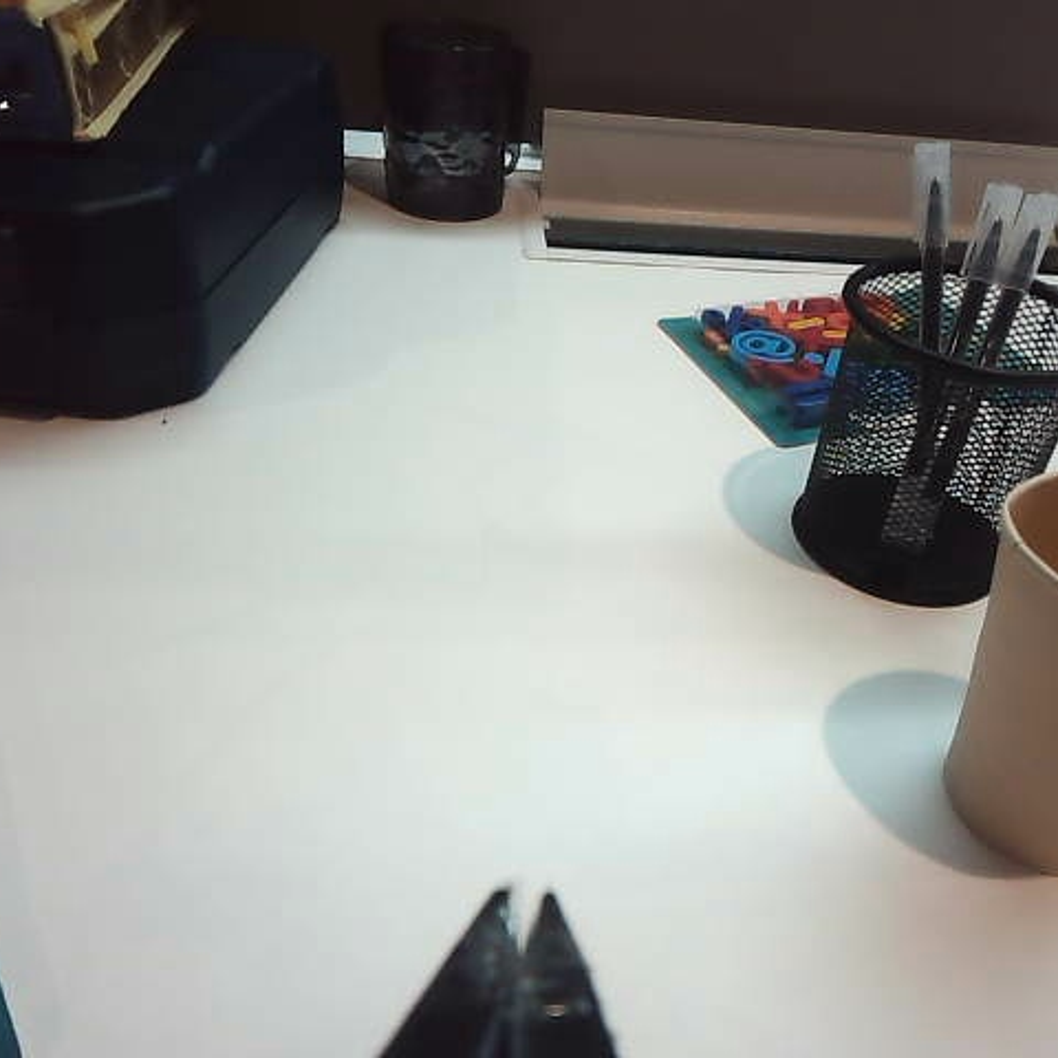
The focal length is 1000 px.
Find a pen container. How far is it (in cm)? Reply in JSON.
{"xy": [931, 435], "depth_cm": 32.9}
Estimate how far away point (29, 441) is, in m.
0.390
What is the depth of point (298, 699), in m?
0.300
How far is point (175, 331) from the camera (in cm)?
40.1
